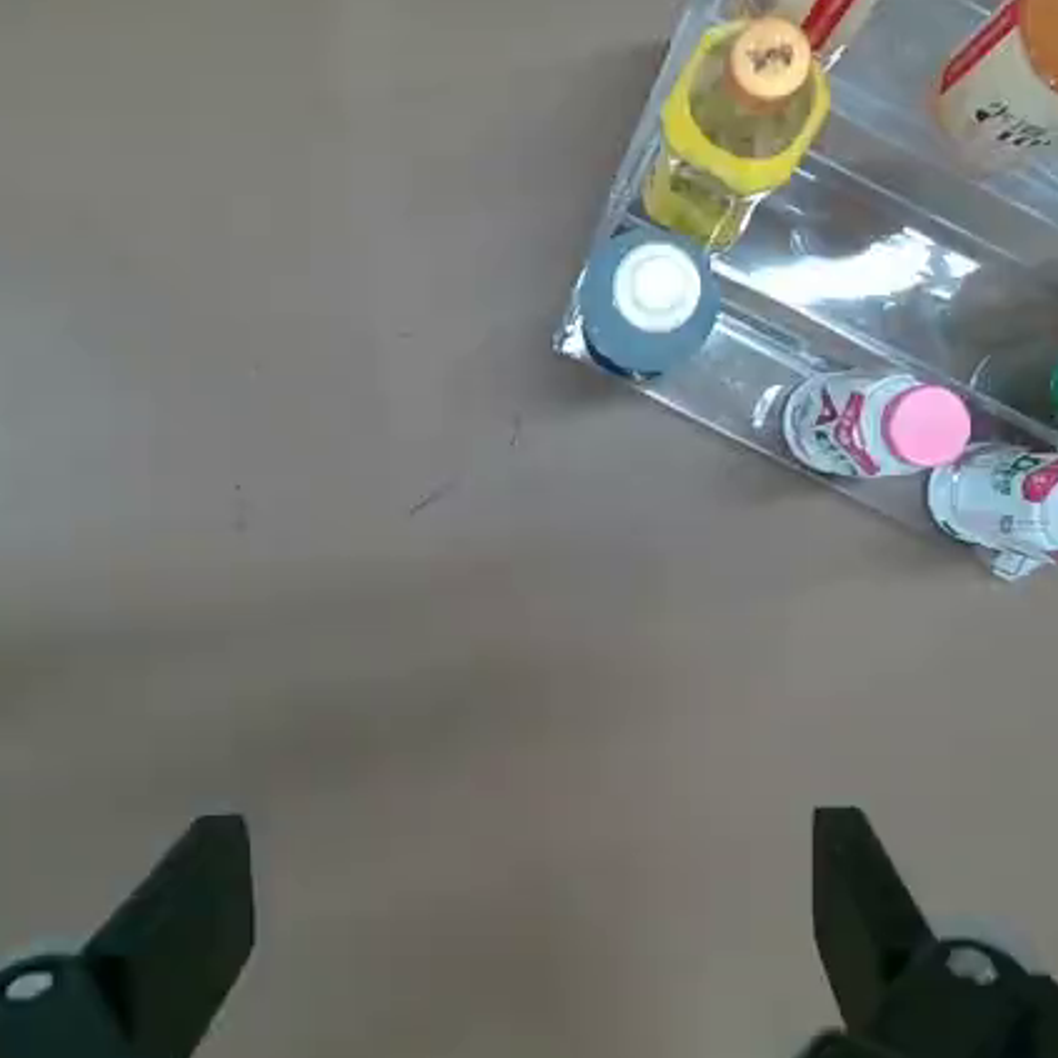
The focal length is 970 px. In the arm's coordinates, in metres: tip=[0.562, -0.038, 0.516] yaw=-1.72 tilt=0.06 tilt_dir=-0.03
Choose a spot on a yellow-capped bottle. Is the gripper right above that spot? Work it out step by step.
Yellow-capped bottle: at (749, 101)
Where the gripper would land: (590, 518)
Error right in the picture: about 0.064 m
Error up in the picture: about 0.180 m
Picture right, in the arm's axes = (cos(yaw), sin(yaw)) = (cos(-1.72), sin(-1.72)) = (-0.149, -0.989)
Picture up, in the arm's axes = (-sin(yaw), cos(yaw)) = (0.989, -0.149)
Move = error right * picture right + error up * picture up = 0.064 * (-0.149, -0.989) + 0.180 * (0.989, -0.149) = (0.168, -0.090) m
Target = tip + move = (0.562, -0.038) + (0.168, -0.090) = (0.730, -0.128) m
Distance to move = sqrt(0.168^2 + (-0.090)^2) = 0.191 m
Lined up (within 0.02 m)? 0.191 >= 0.02, so no
